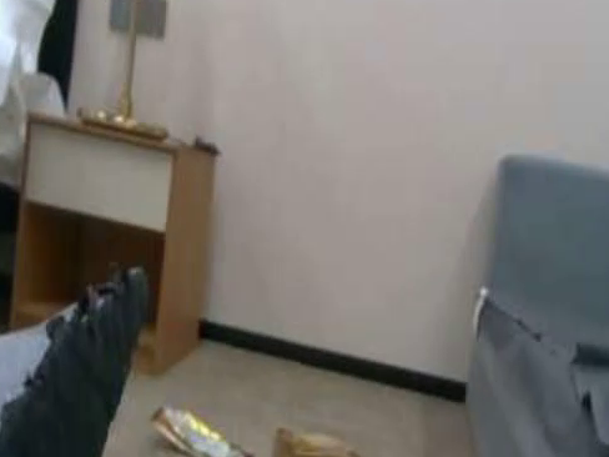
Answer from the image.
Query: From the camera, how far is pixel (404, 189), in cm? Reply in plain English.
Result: Roughly 184 cm.
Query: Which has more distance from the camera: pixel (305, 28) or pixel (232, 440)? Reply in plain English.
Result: It would be pixel (305, 28).
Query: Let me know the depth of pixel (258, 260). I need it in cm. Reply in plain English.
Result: Its depth is about 190 cm.
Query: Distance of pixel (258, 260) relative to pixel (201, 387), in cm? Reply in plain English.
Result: Just about 44 cm.
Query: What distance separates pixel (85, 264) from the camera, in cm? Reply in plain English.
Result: Depth: 187 cm.
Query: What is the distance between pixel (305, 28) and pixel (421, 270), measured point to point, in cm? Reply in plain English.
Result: ~65 cm
